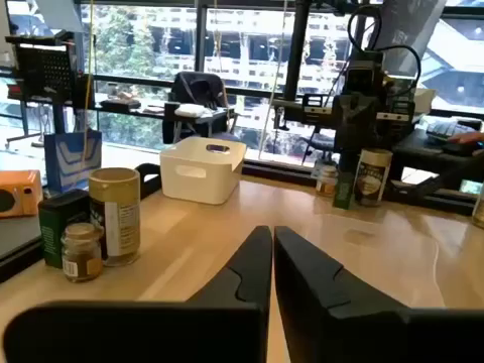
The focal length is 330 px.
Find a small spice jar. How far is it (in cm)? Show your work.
Position in the image: (81, 251)
Opposite edges: (81, 223), (83, 280)
Size in the image = √((83 - 81)² + (280 - 223)²) = 57 px
Actual size ≈ 6.4 cm
Distance = focal length × actual size / size in the image = 330 × 6.4 / 57 = 37.1 cm
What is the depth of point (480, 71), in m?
2.856
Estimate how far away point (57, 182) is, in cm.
278.8
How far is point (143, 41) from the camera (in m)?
3.574
